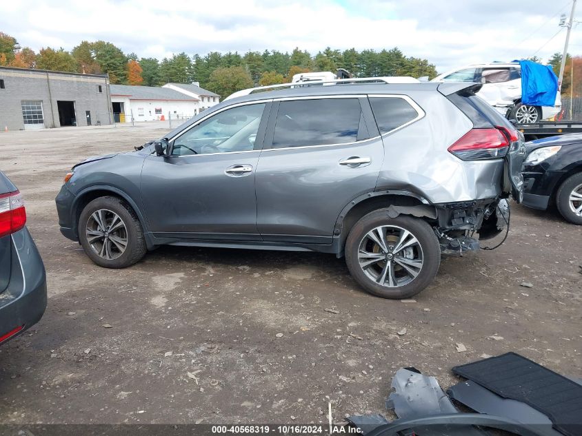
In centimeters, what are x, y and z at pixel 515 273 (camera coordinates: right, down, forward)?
(240, 59, 501)

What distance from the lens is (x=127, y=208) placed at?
511cm

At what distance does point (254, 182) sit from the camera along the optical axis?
14.8 ft

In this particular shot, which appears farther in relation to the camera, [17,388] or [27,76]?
[27,76]

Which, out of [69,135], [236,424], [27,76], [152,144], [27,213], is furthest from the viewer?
[27,76]

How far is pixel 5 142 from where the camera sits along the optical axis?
28143 millimetres

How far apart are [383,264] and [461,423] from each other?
2.00 m

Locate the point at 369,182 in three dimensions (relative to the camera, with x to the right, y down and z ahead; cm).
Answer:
(71, -32, 420)

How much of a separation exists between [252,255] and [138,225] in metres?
1.36

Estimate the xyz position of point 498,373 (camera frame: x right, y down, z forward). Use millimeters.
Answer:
(1334, 1003, 3011)

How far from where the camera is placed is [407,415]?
8.77 feet

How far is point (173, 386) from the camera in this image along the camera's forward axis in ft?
10.1

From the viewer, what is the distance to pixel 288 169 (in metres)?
4.42

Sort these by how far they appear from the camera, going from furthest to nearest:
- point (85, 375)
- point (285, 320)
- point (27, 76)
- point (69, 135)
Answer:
point (27, 76) → point (69, 135) → point (285, 320) → point (85, 375)

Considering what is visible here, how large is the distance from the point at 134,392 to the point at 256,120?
280 centimetres

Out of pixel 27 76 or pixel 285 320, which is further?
pixel 27 76

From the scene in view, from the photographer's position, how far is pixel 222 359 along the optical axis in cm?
339

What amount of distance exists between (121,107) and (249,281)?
245 feet

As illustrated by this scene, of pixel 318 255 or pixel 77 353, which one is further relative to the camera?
pixel 318 255

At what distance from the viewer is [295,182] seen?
4.40 metres

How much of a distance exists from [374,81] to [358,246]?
1636 millimetres

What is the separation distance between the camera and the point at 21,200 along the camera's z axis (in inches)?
118

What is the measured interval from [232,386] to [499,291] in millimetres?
2848
